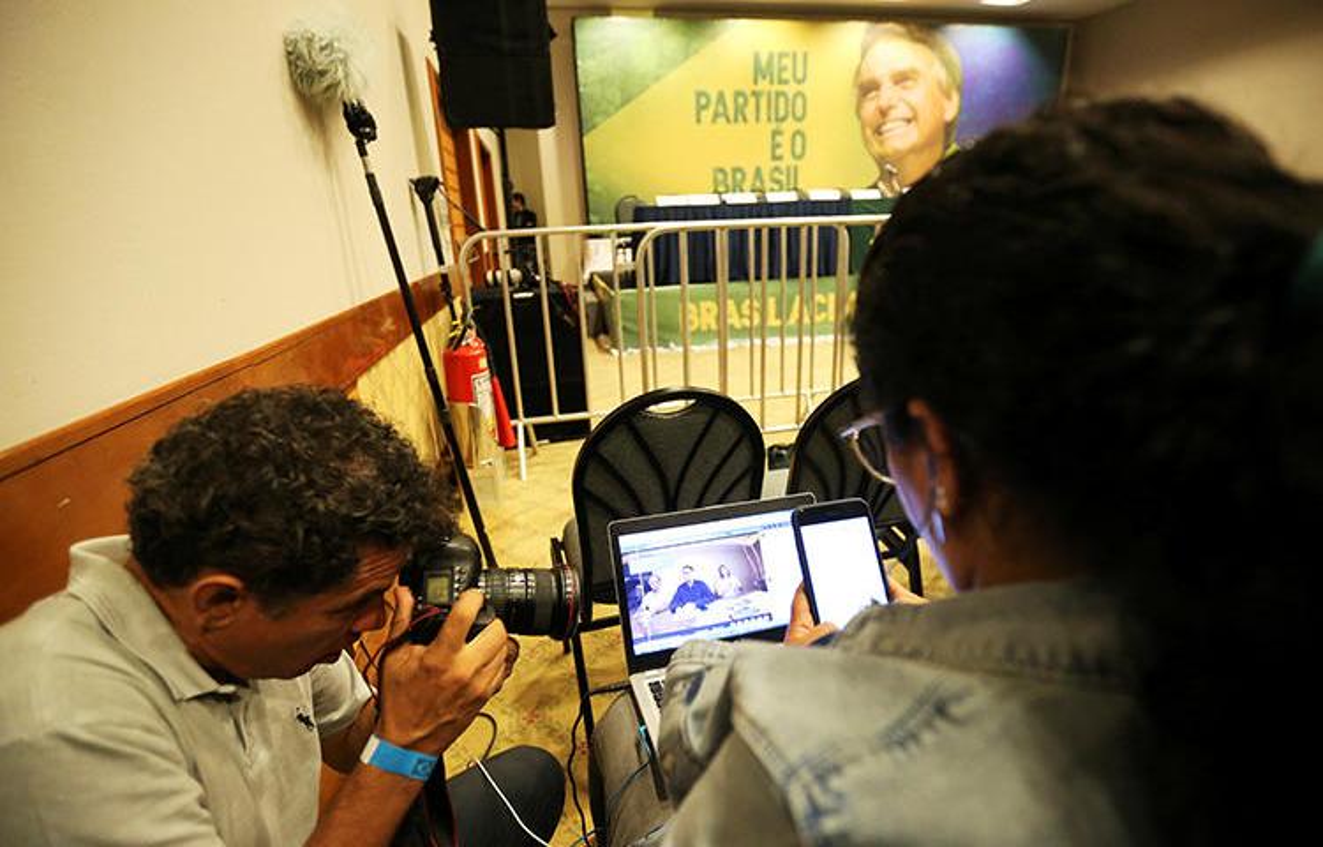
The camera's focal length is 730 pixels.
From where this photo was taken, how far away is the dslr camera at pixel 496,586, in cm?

About 98 centimetres from the camera.

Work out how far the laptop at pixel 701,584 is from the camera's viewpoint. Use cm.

Looks like 118 centimetres.

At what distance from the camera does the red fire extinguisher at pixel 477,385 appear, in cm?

The camera is 249 centimetres from the red fire extinguisher at pixel 477,385.

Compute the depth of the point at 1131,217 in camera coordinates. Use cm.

That's 43 centimetres.

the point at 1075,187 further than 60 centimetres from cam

no

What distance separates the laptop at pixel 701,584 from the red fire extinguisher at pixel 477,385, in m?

It comes to 1.53 metres.

